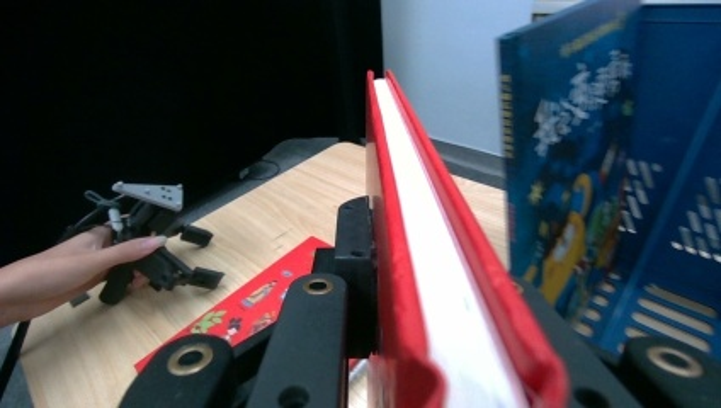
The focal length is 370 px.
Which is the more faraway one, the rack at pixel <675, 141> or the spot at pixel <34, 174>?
The spot at pixel <34, 174>.
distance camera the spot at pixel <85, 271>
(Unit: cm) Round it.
Approx. 38 cm.
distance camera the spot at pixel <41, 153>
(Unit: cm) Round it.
Approx. 116 cm.
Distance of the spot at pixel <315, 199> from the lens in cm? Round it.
Approx. 62 cm.
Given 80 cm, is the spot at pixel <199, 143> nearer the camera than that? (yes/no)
No.
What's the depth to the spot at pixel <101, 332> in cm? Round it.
Approx. 43 cm.
